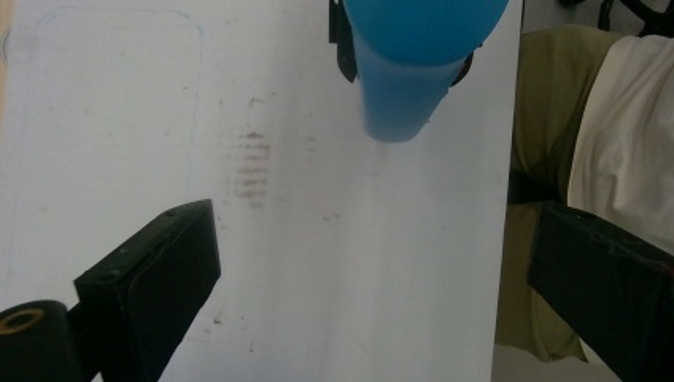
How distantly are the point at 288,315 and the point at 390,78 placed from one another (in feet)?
0.87

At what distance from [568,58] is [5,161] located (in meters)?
0.61

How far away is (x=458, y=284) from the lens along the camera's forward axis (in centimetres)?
31.4

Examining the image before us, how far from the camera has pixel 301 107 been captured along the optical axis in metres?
0.33

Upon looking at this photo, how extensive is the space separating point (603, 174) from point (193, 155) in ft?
1.33

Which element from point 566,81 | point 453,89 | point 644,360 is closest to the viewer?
point 644,360

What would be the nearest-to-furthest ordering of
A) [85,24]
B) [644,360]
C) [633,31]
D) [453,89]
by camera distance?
1. [644,360]
2. [453,89]
3. [85,24]
4. [633,31]

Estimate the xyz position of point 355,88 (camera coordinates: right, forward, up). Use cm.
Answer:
(1.7, 32.5, 9.7)

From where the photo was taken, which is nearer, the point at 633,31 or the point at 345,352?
the point at 345,352

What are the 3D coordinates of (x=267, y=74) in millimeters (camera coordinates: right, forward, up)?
(-67, 332, 113)

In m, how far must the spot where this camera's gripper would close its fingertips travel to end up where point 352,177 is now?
0.21

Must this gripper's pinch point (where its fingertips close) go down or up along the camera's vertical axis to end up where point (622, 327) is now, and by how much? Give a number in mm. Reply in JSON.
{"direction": "down", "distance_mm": 19}

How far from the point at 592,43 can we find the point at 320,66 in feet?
1.01

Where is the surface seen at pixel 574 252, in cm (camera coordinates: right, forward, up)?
(5.3, 7.7, -1.4)

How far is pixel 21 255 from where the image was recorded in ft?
1.13

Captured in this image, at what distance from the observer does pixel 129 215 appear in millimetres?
337

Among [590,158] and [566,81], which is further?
[566,81]

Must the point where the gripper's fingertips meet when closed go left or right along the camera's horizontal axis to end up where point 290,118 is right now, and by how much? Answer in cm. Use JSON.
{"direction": "left", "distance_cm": 5.4}

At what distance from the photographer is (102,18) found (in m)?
0.34

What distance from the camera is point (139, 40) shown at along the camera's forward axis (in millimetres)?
342

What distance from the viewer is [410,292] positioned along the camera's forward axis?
0.32m

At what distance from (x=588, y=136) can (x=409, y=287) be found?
25.6 centimetres

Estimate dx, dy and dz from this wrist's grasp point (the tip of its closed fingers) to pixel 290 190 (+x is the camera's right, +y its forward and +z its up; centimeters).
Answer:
(-5.4, 21.3, 0.9)

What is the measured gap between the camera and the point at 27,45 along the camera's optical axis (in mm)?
349

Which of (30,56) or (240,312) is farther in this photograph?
(30,56)

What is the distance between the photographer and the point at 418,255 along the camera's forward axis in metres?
0.32

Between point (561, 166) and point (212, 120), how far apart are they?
396 mm
